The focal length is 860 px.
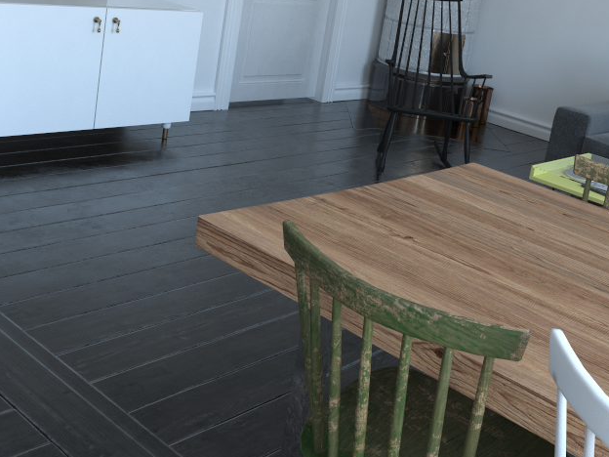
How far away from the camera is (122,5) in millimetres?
8706

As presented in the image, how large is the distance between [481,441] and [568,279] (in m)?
0.35

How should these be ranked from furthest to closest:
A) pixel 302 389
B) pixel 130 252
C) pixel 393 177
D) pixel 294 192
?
pixel 393 177 > pixel 294 192 > pixel 130 252 > pixel 302 389

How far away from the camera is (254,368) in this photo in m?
2.66

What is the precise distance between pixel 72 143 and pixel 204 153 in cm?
67

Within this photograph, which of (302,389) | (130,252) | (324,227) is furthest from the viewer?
(130,252)

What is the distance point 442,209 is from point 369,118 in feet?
13.6

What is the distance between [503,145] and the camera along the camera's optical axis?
19.4 feet

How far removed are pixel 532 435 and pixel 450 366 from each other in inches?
20.3

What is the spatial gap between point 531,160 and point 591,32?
44.2 inches

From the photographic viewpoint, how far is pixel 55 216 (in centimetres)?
354

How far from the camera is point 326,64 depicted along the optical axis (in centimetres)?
627

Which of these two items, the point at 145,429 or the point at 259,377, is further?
the point at 259,377

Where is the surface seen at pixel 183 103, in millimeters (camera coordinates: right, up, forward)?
(-659, 685, 4714)

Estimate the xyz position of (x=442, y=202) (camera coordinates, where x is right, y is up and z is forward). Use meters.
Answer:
(0.33, 0.06, 2.06)

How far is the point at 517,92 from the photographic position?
6.40 metres

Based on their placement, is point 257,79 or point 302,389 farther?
point 257,79

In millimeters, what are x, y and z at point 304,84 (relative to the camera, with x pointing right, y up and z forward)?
(-7, 1054, 6267)

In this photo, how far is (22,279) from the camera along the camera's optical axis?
2.99 meters

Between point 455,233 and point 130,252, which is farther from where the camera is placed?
point 130,252

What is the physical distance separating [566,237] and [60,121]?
2.92m

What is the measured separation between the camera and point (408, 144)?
5.55 m

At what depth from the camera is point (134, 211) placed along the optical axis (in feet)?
12.2
